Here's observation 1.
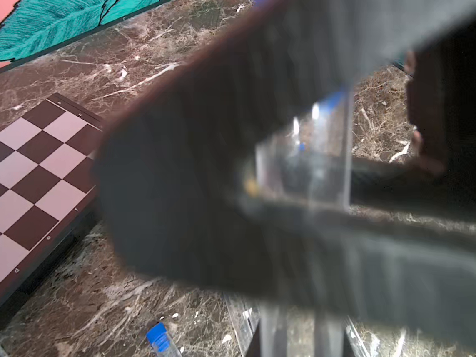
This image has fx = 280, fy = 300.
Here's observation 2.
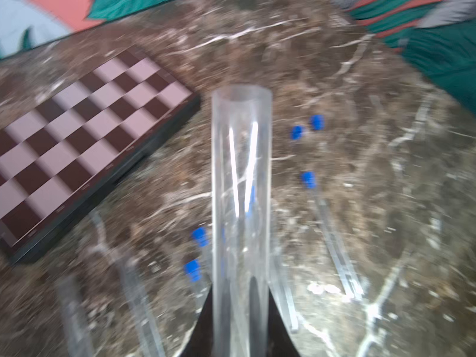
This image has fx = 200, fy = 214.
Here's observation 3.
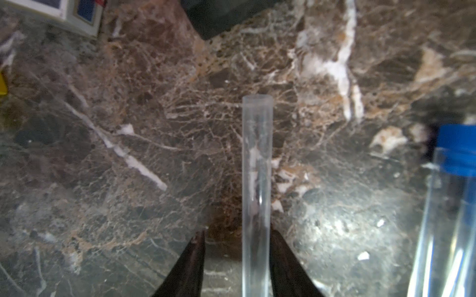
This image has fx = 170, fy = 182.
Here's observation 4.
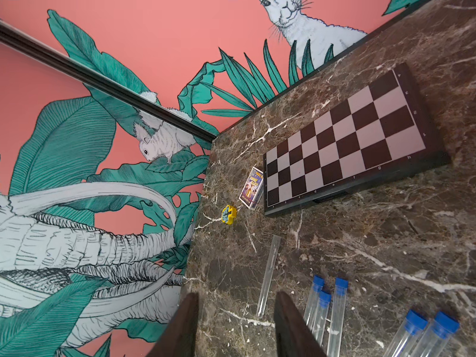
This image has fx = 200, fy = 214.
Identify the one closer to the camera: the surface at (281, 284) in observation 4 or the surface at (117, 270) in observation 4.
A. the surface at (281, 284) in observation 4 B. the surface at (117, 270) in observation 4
A
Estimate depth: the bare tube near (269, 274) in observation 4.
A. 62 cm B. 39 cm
B
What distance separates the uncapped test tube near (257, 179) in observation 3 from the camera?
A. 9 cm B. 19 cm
A
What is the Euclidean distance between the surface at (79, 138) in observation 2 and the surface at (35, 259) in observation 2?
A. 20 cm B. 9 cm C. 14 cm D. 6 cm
C
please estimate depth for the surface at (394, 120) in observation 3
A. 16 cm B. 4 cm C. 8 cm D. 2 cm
C
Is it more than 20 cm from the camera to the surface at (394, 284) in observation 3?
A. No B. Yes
A
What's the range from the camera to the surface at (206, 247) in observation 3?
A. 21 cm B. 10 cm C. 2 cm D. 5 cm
B
